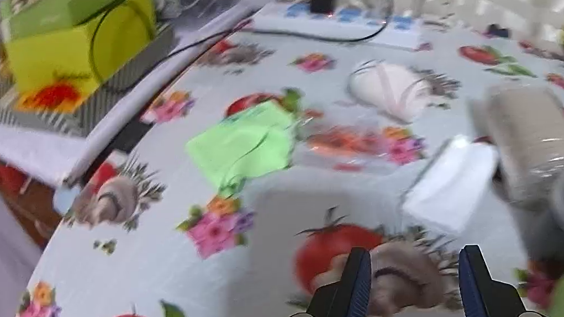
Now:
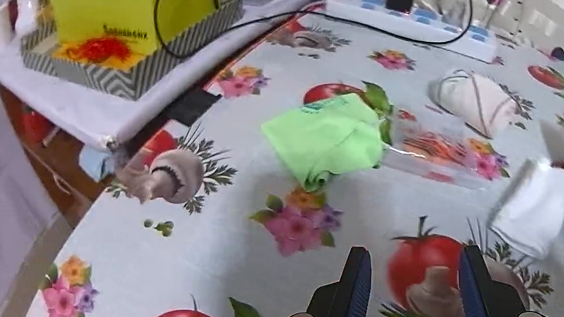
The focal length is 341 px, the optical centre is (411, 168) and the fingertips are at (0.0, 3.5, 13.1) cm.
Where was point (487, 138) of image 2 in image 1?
[405, 124]
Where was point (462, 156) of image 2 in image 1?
[371, 144]
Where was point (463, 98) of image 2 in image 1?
[372, 88]
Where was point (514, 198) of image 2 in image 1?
[425, 179]
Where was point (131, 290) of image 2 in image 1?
[86, 304]
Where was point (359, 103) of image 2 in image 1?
[274, 109]
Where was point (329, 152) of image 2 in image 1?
[243, 159]
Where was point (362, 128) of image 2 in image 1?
[274, 132]
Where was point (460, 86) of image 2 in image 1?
[369, 76]
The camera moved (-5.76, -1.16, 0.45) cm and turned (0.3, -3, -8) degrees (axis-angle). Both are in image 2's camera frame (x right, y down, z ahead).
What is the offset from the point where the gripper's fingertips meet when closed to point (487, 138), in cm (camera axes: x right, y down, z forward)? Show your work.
Same point in image 1: (405, 124)
Lens distortion: small
Corrected for the turn = (405, 124) rotated by (-0.3, 3, 8) degrees = (429, 127)
Parallax in x = 429 - 487 = -58 px
Pixels from centre = 429 - 411 = 18 px
Depth = (focal length * move right - pixels from centre * move ahead) / parallax = (341 * (-5.76) - 18 * 0.45) / (-58) = (-1964.16 - 8.1) / (-58) = -1972.26 / (-58) = 34.0 cm
Right of the camera = (x - centre x) * depth / focal length = (487 - 411) * 34.0 / 341 = 7.6 cm
Down from the camera = (y - centre y) * depth / focal length = (138 - 168) * 34.0 / 341 = -3.0 cm
From the fingertips = (right, down, depth) - fingertips = (7.6, -3.0, 34.0) - (0.0, 3.5, 13.1) = (7.6, -6.5, 20.9) cm
Between the fingers? no
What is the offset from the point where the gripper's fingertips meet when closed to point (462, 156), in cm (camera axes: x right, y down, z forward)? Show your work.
Same point in image 1: (371, 144)
Lens distortion: small
Corrected for the turn = (371, 144) rotated by (-0.3, 3, 8) degrees = (393, 142)
Parallax in x = 393 - 462 = -69 px
Pixels from centre = 393 - 411 = -18 px
Depth = (focal length * move right - pixels from centre * move ahead) / parallax = (341 * (-5.76) - (-18) * 0.45) / (-69) = (-1964.16 - (-8.1)) / (-69) = -1956.06 / (-69) = 28.3 cm
Right of the camera = (x - centre x) * depth / focal length = (462 - 411) * 28.3 / 341 = 4.2 cm
Down from the camera = (y - centre y) * depth / focal length = (156 - 168) * 28.3 / 341 = -1.0 cm
From the fingertips = (right, down, depth) - fingertips = (4.2, -1.0, 28.3) - (0.0, 3.5, 13.1) = (4.2, -4.5, 15.2) cm
Between the fingers? no
